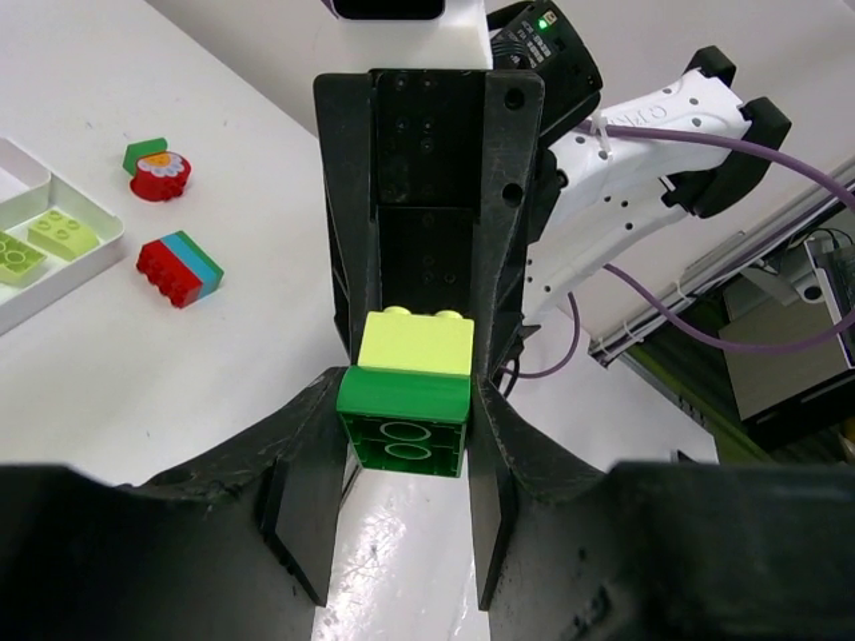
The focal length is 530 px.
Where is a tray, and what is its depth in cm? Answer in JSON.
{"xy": [34, 192], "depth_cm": 46.6}
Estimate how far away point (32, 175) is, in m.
0.485
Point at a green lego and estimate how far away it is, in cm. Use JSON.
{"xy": [19, 259], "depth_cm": 43.7}
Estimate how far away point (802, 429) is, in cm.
342.4
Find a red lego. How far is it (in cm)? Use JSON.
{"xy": [158, 263], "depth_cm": 49.9}
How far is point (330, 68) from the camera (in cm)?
81.0
